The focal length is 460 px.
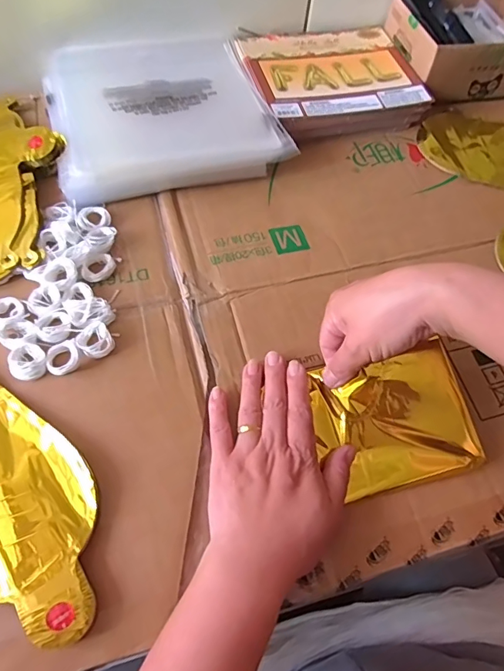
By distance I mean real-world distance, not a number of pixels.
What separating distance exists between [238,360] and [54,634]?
0.221 m

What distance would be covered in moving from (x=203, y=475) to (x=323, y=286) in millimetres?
201

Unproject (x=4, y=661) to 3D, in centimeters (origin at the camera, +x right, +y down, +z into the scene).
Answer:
(-15.2, 20.0, 28.0)

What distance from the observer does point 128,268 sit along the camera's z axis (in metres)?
0.423

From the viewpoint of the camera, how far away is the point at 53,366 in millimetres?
362

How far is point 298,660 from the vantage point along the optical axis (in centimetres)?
43.0

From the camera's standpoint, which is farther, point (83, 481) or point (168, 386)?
point (168, 386)

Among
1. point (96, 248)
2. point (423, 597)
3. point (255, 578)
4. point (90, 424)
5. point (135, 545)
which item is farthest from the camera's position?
point (423, 597)

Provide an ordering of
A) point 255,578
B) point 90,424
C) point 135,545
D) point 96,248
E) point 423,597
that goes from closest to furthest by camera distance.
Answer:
point 255,578
point 135,545
point 90,424
point 96,248
point 423,597

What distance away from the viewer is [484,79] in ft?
1.842

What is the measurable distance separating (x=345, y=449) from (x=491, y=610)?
0.981 feet

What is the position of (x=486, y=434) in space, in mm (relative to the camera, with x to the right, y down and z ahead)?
(192, 82, 375)

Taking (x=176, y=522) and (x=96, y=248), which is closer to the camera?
(x=176, y=522)

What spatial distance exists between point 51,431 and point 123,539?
0.307ft

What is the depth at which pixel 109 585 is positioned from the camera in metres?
0.302

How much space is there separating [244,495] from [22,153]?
1.287ft

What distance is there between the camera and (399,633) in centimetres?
46.0

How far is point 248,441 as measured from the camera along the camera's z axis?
33.7 centimetres

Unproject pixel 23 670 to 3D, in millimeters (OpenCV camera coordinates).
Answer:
(-140, 205, 279)

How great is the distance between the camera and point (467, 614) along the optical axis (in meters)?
0.469

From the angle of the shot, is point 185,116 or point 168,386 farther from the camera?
point 185,116

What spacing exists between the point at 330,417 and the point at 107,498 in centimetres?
17.6

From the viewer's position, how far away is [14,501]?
1.037ft
